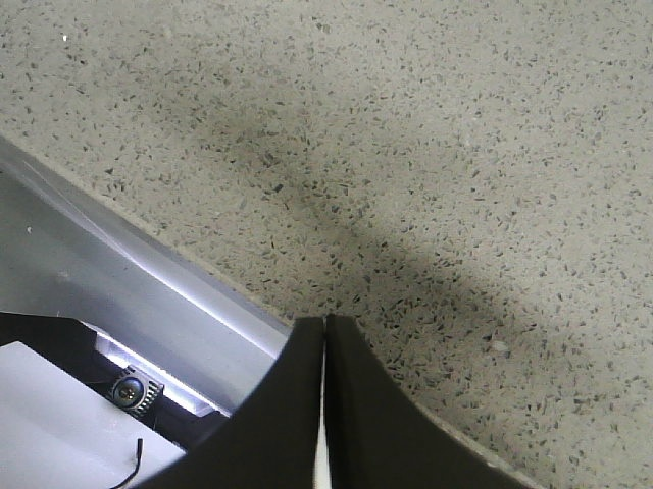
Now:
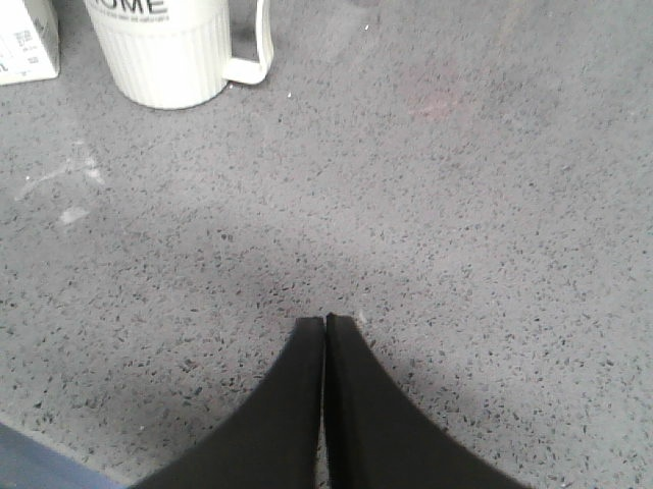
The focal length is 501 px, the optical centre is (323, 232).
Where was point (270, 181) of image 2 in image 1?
out of view
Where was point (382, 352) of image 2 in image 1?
[483, 185]
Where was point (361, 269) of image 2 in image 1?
[474, 90]
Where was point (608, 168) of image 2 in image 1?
out of view
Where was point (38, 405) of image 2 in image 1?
[109, 171]
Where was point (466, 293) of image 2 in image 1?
[593, 138]
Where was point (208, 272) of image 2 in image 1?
[298, 64]
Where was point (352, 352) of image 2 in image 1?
on the gripper
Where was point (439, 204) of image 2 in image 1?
[580, 29]
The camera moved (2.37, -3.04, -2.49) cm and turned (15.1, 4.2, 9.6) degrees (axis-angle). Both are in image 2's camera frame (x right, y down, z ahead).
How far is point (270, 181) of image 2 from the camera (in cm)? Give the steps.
In image 1: out of view, so can't triangulate
Depth ≈ 29.2 cm
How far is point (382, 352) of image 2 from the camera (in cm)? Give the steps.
In image 1: (483, 185)
Lens distortion: small
Corrected for the turn = (483, 185) rotated by (-15.1, -4.2, -9.6) degrees = (445, 294)
Parallax in x = 445 − 382 = 63 px
Pixels from centre = 445 − 323 = 122 px
Depth = (focal length × move right − pixels from centre × move ahead) / parallax = (501 × 2.37 − 122 × (-2.49)) / 63 = (1187.37 − (-303.78)) / 63 = 1491.15 / 63 = 23.7 cm
